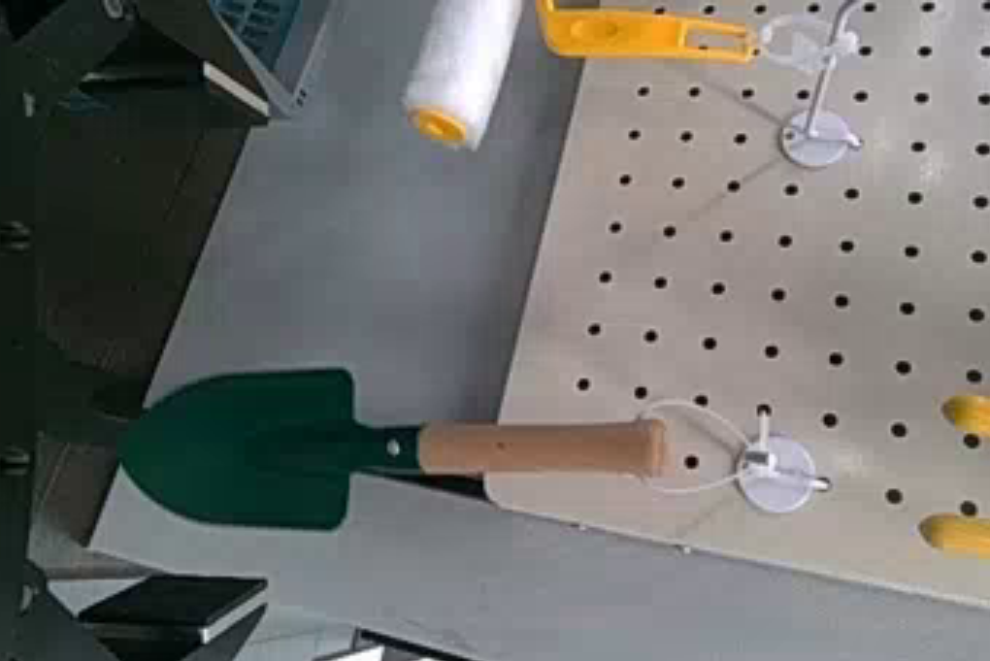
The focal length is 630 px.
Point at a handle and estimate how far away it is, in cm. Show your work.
Position in the image: (464, 449)
Edge pixels: (420, 448), (665, 448)
Size in the image = 665 - 420 = 245 px
Physical size ~ 8.8 cm
Depth = focal length * physical size / size in the image = 630 * 8.8 / 245 = 22.6 cm
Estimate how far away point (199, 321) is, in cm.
42.0
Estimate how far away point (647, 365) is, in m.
0.31
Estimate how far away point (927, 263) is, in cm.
29.4
